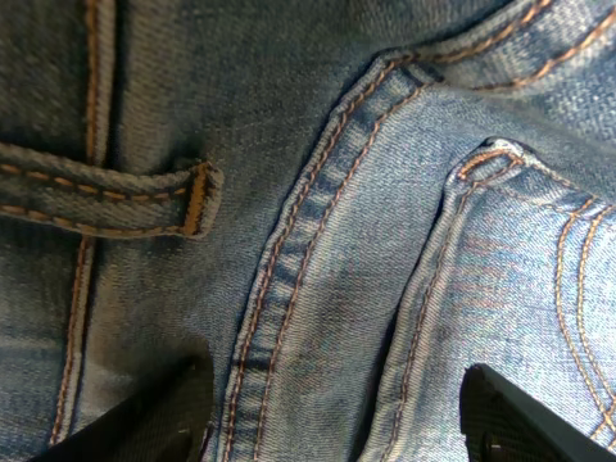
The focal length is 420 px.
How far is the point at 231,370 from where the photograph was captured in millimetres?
87

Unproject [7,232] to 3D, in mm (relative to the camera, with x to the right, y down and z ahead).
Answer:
(-41, 0, 59)

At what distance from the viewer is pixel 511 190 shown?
87 mm

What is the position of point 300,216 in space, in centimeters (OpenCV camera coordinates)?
(-0.1, -0.3, 7.6)

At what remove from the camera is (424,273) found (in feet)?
0.312

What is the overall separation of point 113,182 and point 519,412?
7.1cm

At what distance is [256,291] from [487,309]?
58mm

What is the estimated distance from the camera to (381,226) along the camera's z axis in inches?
3.34

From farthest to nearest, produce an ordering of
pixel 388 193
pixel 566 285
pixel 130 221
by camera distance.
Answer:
pixel 566 285 → pixel 388 193 → pixel 130 221

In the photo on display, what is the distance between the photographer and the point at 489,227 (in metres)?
0.093

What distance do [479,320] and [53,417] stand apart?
92mm

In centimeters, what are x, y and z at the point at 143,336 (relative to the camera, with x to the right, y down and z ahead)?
(-2.9, 1.9, 7.6)

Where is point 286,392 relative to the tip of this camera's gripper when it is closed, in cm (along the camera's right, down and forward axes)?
(-1.1, 0.1, -0.4)

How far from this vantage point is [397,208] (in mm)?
84

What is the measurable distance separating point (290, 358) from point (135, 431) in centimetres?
3.3

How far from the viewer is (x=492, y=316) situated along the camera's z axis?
0.330ft

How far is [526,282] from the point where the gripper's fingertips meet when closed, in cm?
5.3

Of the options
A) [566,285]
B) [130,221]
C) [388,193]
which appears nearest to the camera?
[130,221]

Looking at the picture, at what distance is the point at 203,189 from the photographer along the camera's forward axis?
0.199 ft

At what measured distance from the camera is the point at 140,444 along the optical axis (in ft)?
0.219

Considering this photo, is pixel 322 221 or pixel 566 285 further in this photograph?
pixel 566 285

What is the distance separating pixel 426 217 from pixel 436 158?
1.5 centimetres

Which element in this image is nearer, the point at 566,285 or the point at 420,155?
the point at 420,155

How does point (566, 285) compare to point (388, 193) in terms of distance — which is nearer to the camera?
point (388, 193)

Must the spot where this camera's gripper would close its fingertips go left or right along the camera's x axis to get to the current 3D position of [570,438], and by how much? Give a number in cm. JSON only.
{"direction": "right", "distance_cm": 3.2}

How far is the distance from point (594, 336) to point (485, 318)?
34 millimetres
